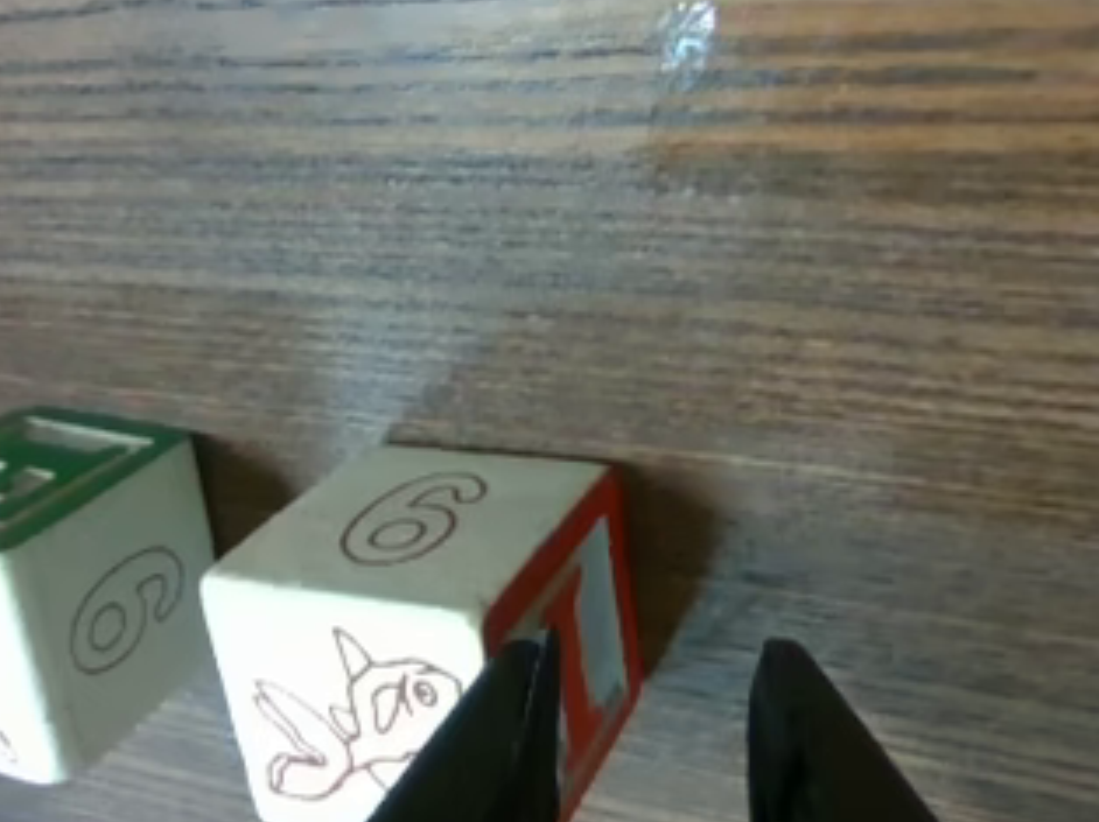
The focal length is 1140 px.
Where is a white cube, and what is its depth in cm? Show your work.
Location: (449, 547)
Endpoints: (220, 658), (631, 619)
Size in the image = sqrt((631 - 220)**2 + (658 - 619)**2) = 413 px
True size ~ 4.0 cm
Depth = focal length * true size / size in the image = 1140 * 4.0 / 413 = 11.0 cm
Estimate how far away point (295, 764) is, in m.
0.10
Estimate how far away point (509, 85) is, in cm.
11.0
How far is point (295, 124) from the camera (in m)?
0.12
